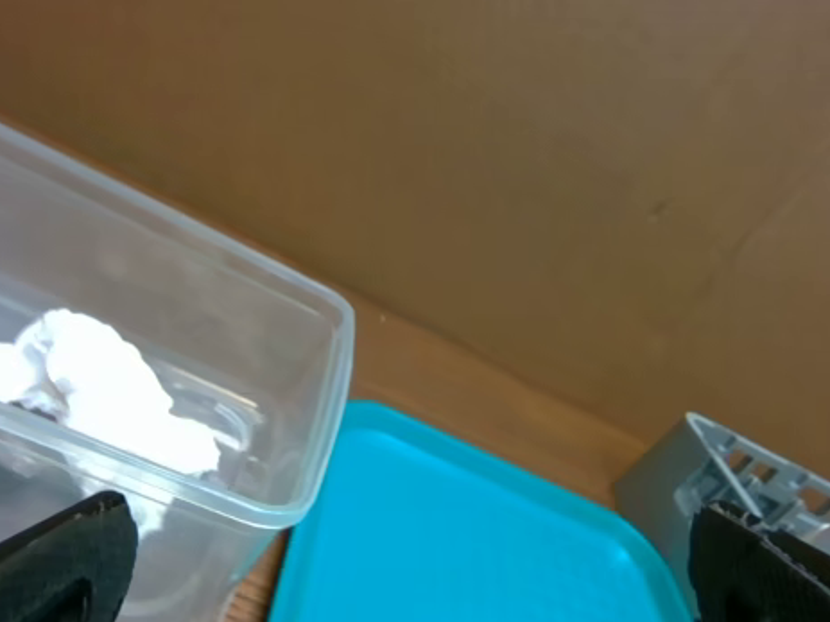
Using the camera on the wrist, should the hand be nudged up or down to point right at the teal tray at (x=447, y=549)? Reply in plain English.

From the wrist cam's viewpoint, getting the tool on the teal tray at (x=447, y=549) means going down.

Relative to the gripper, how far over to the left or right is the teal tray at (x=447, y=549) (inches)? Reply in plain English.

The side offset from the fingertips to the teal tray at (x=447, y=549) works out to 0.8 inches right.

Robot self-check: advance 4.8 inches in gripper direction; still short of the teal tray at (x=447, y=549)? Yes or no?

yes

